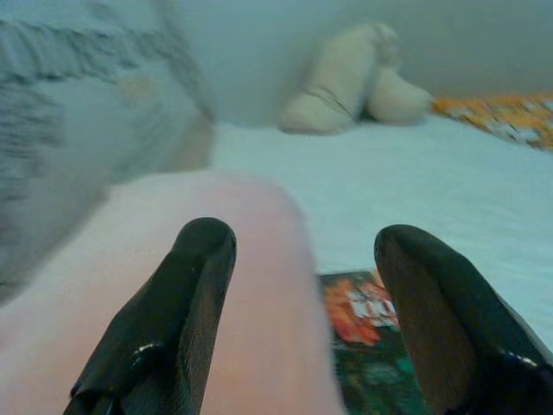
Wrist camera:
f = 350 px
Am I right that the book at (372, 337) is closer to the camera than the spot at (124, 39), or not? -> Yes.
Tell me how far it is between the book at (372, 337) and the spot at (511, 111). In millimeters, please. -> About 1091 millimeters.
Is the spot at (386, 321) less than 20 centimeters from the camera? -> No.
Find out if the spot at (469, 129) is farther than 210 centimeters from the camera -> No.
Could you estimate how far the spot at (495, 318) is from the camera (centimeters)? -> About 6.1 centimeters.
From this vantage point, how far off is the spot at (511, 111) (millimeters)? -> About 1095 millimeters.
